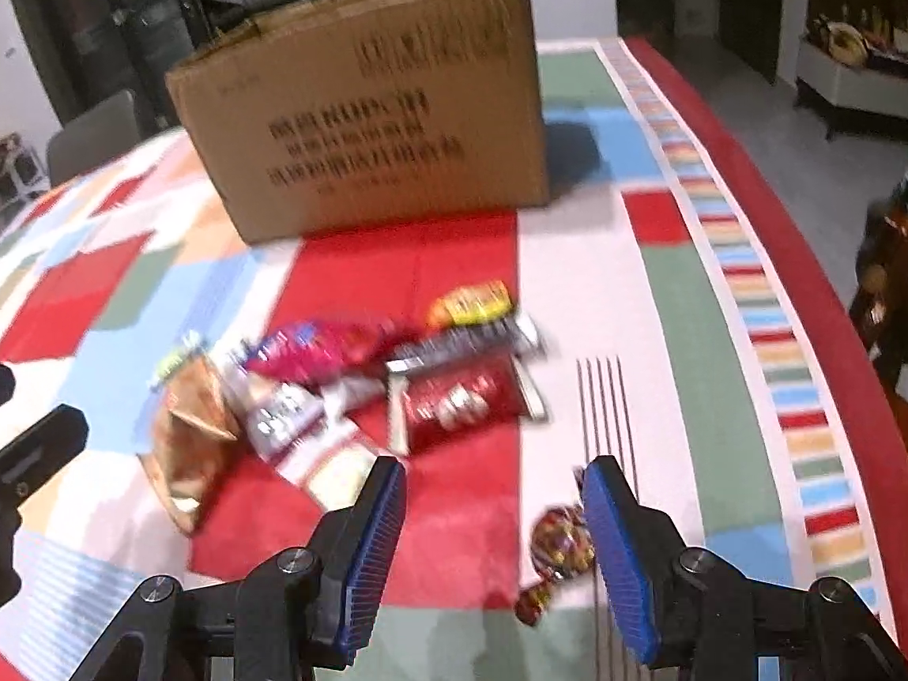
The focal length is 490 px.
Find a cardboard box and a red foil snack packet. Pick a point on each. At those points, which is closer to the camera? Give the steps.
Cardboard box: at (384, 100), depth ≈ 25.1 cm
Red foil snack packet: at (489, 389), depth ≈ 20.5 cm
Compare the depths: 20.5 < 25.1
Closer to the camera: red foil snack packet
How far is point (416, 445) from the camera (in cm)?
20.6
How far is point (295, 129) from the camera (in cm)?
26.4
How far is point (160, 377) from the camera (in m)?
0.26
